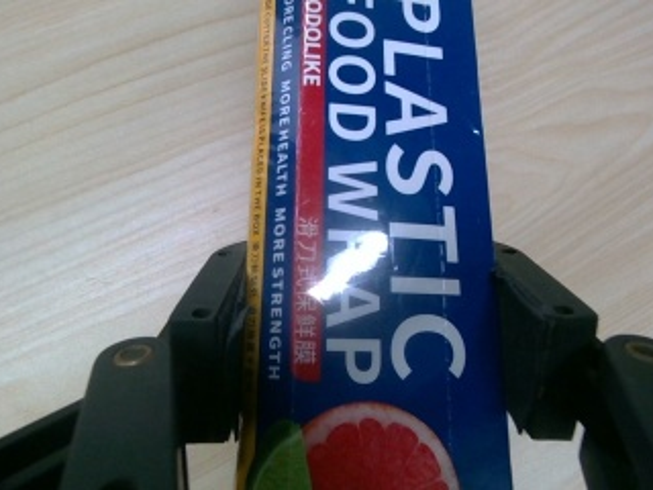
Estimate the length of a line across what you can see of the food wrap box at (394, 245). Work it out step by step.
Real size: about 4.9 cm
Edge pixels: (249, 245), (490, 245)
Apparent size = 490 - 249 = 241 px
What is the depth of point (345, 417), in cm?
7.9
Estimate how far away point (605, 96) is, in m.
0.229
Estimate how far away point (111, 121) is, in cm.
19.5
